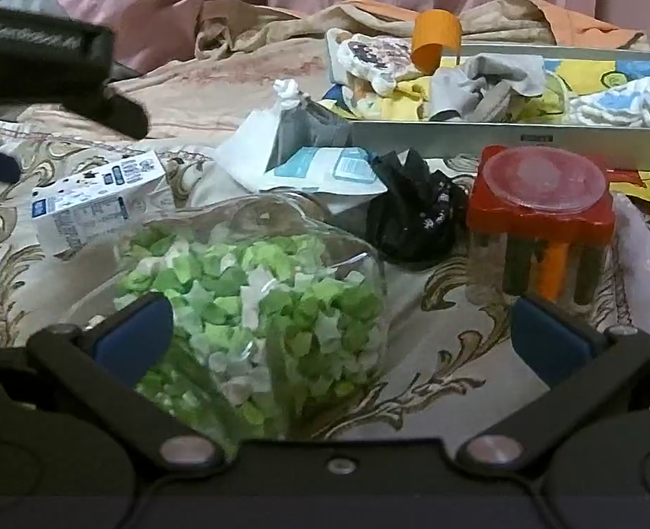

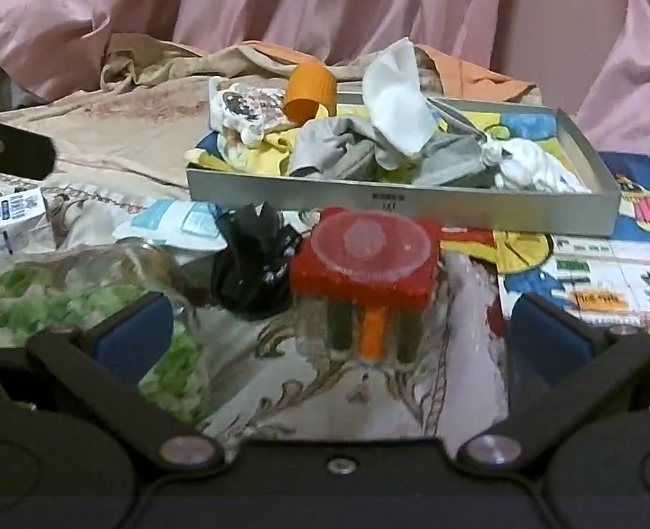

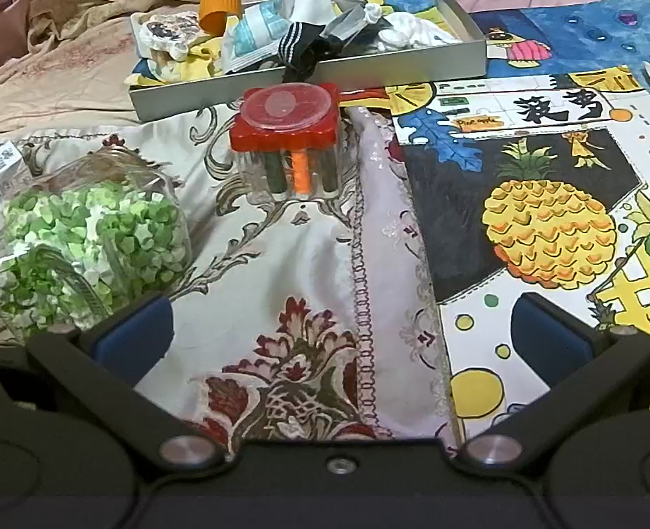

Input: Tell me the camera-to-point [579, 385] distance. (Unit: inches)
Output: 2.9
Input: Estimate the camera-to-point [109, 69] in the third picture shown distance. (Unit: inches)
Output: 26.3
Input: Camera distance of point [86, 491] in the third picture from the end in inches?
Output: 2.1
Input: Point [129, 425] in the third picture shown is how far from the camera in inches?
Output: 2.6
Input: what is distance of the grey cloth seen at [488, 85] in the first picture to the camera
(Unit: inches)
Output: 14.3
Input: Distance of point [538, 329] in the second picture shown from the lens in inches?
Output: 4.5
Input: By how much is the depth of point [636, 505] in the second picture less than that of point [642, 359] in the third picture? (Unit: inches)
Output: 1.2
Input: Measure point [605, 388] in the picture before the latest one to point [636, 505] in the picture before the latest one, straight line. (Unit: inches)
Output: 1.1
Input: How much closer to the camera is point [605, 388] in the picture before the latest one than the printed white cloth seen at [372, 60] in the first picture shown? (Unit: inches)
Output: 12.6
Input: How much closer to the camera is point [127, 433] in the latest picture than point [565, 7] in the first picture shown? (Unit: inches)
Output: 20.6
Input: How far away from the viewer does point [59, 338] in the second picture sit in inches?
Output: 3.5
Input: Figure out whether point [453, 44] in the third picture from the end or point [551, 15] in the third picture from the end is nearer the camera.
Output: point [453, 44] in the third picture from the end
